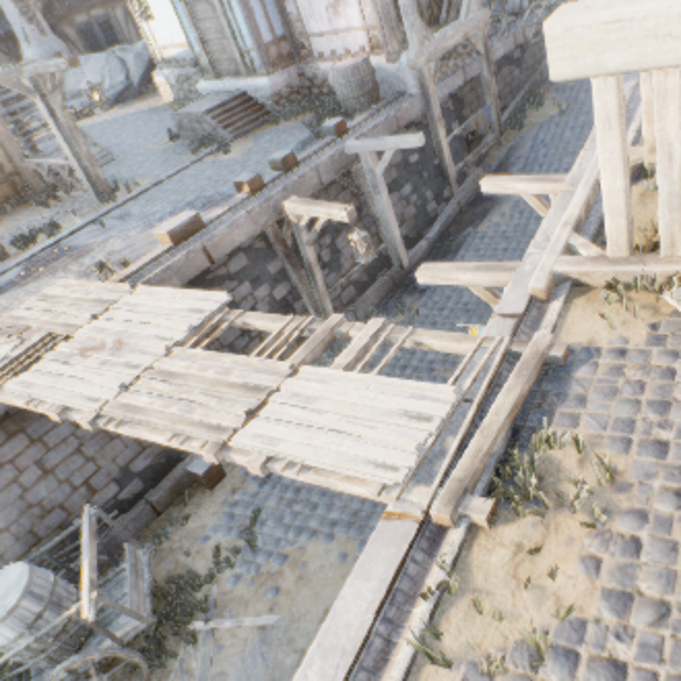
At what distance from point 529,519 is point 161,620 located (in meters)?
6.66

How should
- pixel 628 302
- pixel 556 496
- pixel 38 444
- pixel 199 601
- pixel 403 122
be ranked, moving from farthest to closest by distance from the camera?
pixel 403 122 → pixel 38 444 → pixel 199 601 → pixel 628 302 → pixel 556 496

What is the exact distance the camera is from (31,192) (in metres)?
17.9

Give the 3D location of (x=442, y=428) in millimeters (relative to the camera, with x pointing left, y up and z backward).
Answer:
(-970, -821, -5996)

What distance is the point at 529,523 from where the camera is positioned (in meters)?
5.04

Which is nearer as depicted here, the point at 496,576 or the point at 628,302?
the point at 496,576

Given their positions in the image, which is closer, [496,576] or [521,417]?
[496,576]

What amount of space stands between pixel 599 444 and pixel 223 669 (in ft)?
20.0

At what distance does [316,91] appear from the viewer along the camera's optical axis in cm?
1809

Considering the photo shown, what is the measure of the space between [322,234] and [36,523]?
749 centimetres

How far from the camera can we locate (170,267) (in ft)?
38.6

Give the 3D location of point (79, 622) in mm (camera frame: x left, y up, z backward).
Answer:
(3263, -3635, -8922)

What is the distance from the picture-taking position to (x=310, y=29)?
1727cm

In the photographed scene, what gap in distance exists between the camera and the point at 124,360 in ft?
29.3

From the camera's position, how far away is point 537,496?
5.05m

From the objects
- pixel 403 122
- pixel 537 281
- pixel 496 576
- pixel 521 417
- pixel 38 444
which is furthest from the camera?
pixel 403 122

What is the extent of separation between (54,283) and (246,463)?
25.8ft

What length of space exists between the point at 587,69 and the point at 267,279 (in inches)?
449

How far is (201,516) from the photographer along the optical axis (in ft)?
37.4

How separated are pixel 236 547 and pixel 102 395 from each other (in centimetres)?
342

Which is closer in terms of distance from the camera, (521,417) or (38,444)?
(521,417)

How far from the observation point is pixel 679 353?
5.99 m

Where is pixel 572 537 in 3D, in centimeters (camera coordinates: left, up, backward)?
(-179, -152, -479)
